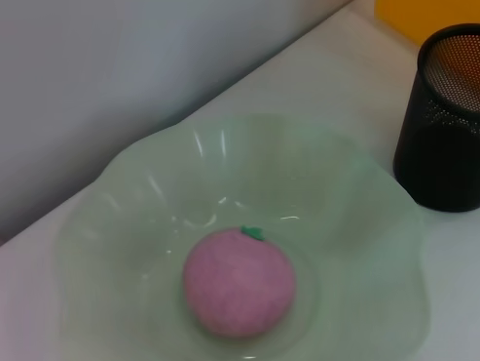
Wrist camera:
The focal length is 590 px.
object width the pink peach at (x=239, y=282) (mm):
66
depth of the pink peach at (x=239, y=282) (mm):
334
